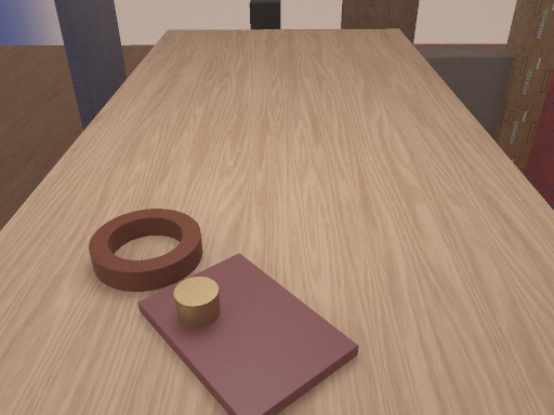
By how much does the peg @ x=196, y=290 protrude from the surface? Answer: 0.025 metres.
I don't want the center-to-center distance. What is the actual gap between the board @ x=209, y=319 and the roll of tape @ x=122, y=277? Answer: 0.013 metres.
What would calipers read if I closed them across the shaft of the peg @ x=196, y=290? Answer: 0.038 metres.
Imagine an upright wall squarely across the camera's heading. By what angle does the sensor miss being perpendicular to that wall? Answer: 58 degrees.
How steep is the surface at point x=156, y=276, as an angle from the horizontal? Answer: 89 degrees.
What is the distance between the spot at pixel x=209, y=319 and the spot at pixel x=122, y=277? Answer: 0.105 metres.
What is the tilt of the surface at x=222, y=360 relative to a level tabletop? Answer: 0 degrees.
